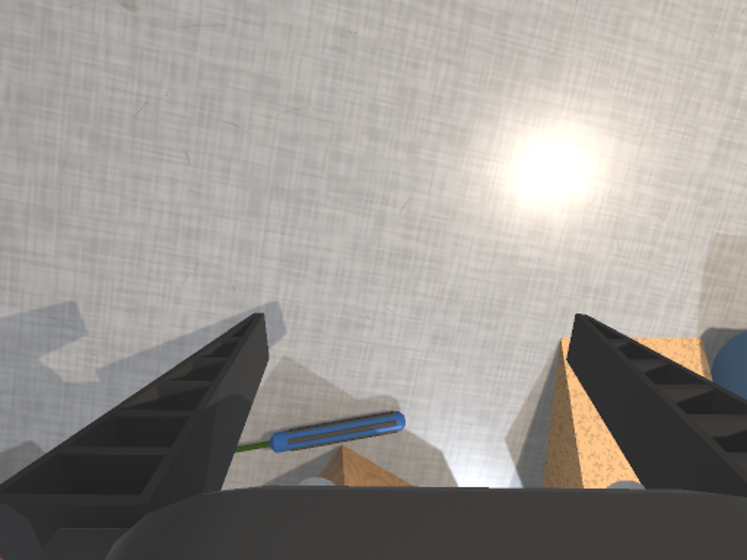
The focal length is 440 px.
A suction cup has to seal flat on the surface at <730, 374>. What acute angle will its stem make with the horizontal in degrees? 0
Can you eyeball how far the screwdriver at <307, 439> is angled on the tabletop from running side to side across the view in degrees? 7
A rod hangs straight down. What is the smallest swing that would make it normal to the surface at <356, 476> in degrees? 90
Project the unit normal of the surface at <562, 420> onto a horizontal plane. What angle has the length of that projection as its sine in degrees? 90
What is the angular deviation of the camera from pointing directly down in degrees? 13
